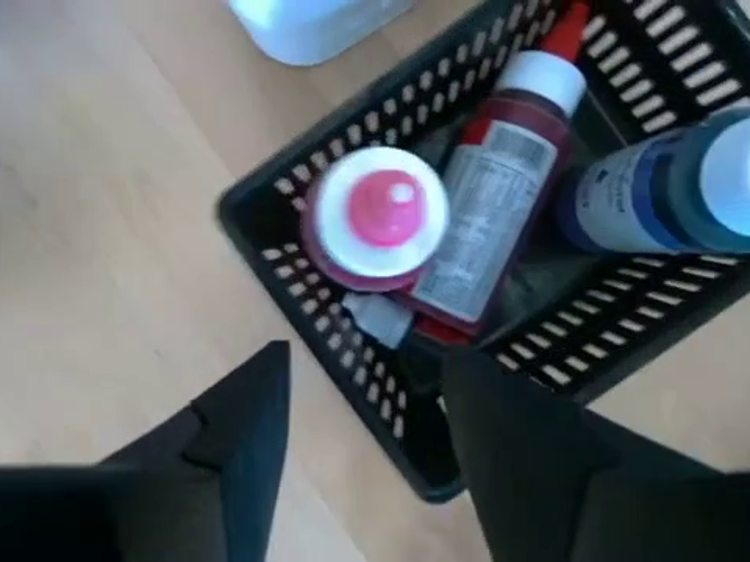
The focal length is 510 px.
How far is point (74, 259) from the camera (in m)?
0.209
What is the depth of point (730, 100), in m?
0.150
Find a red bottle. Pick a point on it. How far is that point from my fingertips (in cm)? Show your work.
Where the fingertips would meet: at (373, 364), depth: about 10.9 cm
Red bottle: at (511, 150), depth: about 15.9 cm
Ahead = object depth - fingertip depth = 15.9 - 10.9 = 5.0 cm
Right of the fingertips: about 4.8 cm
Down from the fingertips: about -5.8 cm
Total distance = sqrt(ahead^2 + right^2 + down^2) = sqrt(5.0^2 + 4.8^2 + (-5.8)^2) = 9.0 cm
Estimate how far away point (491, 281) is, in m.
0.164
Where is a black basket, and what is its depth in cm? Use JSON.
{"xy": [678, 61], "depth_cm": 15.6}
